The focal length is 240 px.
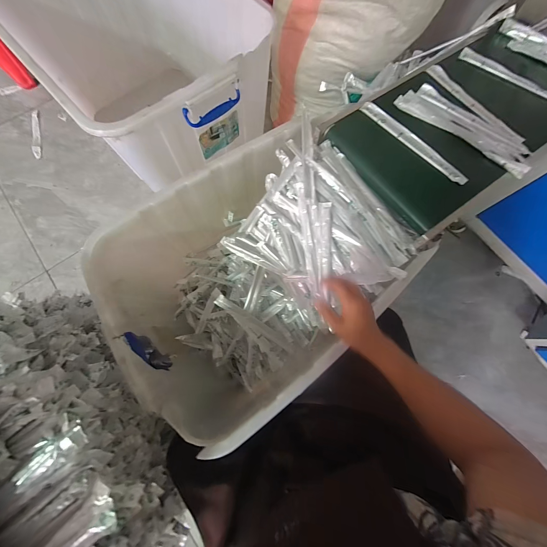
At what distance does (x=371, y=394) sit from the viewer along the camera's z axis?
1.432ft

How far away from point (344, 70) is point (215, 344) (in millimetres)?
980

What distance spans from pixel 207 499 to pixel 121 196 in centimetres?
109.4

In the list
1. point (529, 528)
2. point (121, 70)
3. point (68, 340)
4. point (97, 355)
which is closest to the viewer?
point (529, 528)

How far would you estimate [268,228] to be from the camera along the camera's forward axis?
58.1 centimetres

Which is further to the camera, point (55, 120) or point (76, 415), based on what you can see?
point (55, 120)

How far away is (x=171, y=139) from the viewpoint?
65.1 centimetres

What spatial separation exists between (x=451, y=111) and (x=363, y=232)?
34.8 centimetres

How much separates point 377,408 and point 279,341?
0.32 metres

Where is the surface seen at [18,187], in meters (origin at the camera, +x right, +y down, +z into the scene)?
(-1.092, -0.369, 1.017)

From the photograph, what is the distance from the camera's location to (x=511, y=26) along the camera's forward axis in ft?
2.00

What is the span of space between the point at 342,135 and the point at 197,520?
0.80 meters

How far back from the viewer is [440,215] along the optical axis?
489 mm

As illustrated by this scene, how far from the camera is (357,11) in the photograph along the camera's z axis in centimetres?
62.9

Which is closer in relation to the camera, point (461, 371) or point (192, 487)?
point (192, 487)

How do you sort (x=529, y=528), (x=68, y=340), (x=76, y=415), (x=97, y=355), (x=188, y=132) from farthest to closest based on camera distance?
1. (x=188, y=132)
2. (x=97, y=355)
3. (x=68, y=340)
4. (x=76, y=415)
5. (x=529, y=528)

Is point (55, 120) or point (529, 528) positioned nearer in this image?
point (529, 528)

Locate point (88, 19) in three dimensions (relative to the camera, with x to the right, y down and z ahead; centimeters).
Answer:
(-67.5, -92.8, 86.7)

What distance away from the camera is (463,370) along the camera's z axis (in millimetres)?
858

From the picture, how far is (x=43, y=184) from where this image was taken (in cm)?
102.0

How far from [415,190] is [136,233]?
2.155 ft

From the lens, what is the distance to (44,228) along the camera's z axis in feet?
3.20

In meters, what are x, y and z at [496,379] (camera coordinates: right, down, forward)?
(0.786, 0.375, 0.837)
